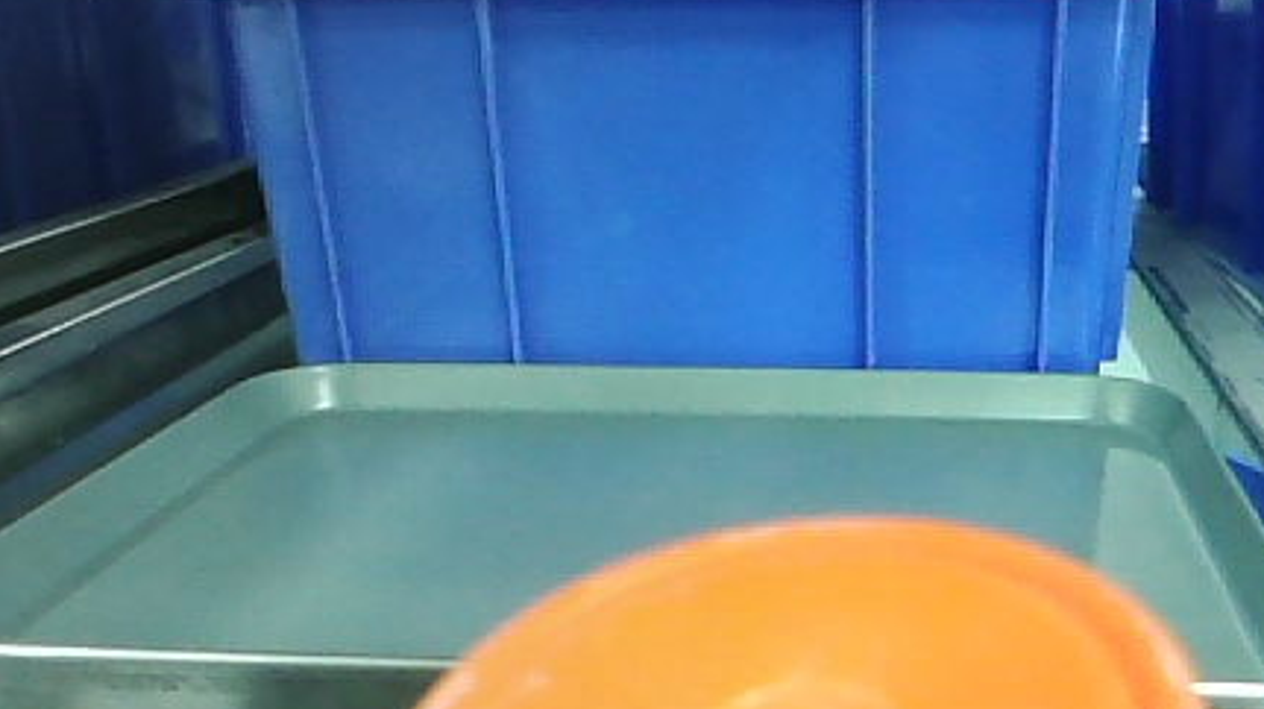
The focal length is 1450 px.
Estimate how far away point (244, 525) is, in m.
0.466
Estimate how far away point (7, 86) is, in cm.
83.1
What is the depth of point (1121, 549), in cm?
44.4
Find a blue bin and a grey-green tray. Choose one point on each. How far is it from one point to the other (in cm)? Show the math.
Blue bin: at (843, 156), depth: about 54.3 cm
Grey-green tray: at (353, 508), depth: about 48.1 cm
Gap across the image: about 20.9 cm
Depth gap = 54.3 - 48.1 = 6.2 cm
Straight-line distance = sqrt(gap across the image^2 + depth gap^2) = sqrt(20.9^2 + 6.2^2) = 21.8 cm
